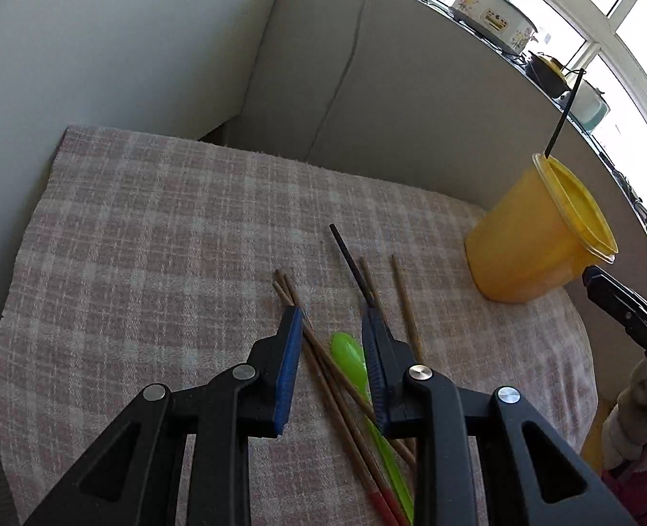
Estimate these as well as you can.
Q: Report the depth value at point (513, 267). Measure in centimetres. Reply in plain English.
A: I'd say 24.3 centimetres.
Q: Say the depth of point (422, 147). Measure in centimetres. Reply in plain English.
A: I'd say 40.2 centimetres.
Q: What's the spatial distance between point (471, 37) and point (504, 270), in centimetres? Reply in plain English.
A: 29.2 centimetres
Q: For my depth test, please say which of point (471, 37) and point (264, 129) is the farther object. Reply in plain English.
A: Point (264, 129), by depth.
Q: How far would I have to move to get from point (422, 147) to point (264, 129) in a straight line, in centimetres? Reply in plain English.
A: I'd say 27.8 centimetres.
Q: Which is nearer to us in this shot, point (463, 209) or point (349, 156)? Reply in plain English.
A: It's point (463, 209).
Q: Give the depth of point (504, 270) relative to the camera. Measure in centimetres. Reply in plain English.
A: Roughly 25.3 centimetres.
